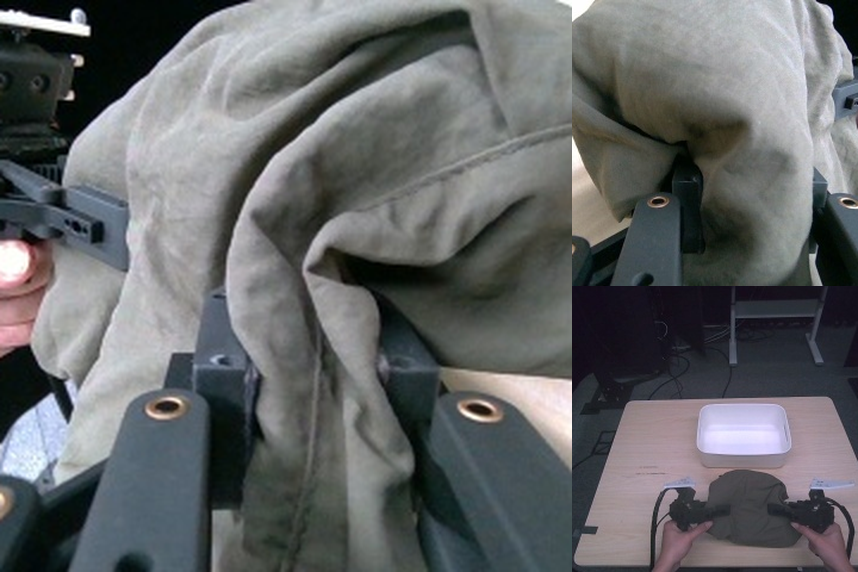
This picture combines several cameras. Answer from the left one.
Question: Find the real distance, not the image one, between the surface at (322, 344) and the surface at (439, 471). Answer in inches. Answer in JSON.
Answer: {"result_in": 1}

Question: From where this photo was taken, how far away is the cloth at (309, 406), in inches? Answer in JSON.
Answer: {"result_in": 3}

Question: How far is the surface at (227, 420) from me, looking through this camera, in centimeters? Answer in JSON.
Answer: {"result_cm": 8}

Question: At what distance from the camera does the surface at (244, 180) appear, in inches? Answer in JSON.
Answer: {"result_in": 4}

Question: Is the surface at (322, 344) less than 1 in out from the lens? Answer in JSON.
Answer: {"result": false}

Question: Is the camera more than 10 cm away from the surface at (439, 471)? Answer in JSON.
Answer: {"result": false}

